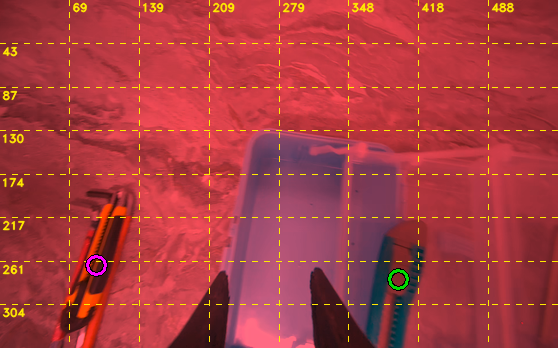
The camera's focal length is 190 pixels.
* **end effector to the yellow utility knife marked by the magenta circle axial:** 10.8 cm
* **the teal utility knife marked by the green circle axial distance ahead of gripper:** 3.9 cm
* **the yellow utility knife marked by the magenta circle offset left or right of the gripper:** 20.8 cm left
